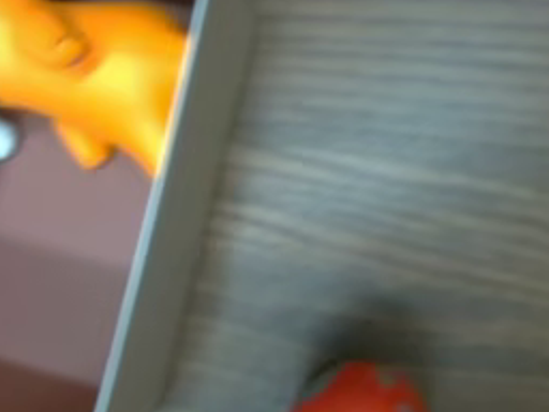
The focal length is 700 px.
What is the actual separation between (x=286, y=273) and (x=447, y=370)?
86mm

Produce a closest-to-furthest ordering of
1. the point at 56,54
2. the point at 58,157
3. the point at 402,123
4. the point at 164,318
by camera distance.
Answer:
1. the point at 56,54
2. the point at 164,318
3. the point at 402,123
4. the point at 58,157

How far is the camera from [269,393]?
12.79 inches

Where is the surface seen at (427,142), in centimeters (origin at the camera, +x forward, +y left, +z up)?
(31.6, -7.0, 2.9)

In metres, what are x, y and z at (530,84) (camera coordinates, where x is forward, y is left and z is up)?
(0.310, -0.115, 0.054)

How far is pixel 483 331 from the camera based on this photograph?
1.021 ft

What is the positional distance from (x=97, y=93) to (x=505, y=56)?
0.585 ft

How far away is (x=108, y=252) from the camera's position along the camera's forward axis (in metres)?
0.337

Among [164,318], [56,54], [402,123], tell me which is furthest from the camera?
[402,123]

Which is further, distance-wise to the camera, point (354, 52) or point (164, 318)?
point (354, 52)

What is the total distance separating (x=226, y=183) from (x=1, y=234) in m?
0.115

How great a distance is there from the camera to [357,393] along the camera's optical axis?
0.271 meters

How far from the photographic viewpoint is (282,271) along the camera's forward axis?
0.325 metres

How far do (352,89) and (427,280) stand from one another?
94mm

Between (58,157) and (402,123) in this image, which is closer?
(402,123)

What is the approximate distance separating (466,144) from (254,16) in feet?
0.371

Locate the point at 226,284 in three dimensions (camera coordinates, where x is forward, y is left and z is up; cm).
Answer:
(32.9, 2.2, -3.7)

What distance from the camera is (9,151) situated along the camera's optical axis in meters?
0.336

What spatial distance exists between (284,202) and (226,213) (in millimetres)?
28

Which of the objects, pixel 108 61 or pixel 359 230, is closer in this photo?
pixel 108 61

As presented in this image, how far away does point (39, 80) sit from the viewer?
273 mm

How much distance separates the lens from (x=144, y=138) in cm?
27.7

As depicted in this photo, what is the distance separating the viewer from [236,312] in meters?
0.328
